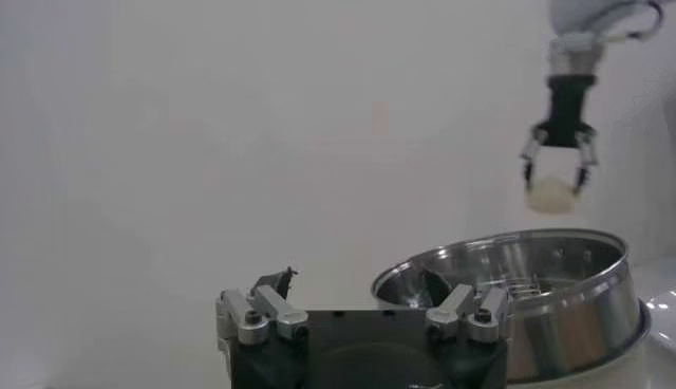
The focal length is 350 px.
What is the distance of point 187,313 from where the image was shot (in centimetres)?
65.9

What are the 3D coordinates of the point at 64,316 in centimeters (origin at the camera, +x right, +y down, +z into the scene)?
(-49.7, 21.7, 62.1)

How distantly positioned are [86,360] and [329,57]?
729 millimetres

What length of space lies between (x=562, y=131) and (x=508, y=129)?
25.8 centimetres

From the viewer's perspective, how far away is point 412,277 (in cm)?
52.8

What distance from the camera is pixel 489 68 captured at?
2.490 ft

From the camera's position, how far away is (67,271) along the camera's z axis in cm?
61.7

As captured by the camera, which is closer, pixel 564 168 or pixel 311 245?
pixel 311 245

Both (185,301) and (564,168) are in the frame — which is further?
(564,168)

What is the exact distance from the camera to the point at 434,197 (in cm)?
74.2

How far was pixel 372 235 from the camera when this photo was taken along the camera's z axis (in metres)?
0.718

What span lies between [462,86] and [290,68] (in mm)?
366

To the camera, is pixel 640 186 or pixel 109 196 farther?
pixel 640 186

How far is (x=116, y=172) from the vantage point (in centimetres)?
62.2

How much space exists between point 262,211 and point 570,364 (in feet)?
1.736

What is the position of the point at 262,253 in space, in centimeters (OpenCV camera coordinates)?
(-15.1, 11.1, 67.9)

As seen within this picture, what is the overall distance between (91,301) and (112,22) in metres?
0.499

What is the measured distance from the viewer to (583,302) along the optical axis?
29.1cm

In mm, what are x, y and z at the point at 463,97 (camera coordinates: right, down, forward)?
(267, -212, 748)

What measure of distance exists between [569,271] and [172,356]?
0.691 meters

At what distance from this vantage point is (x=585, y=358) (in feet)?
0.944
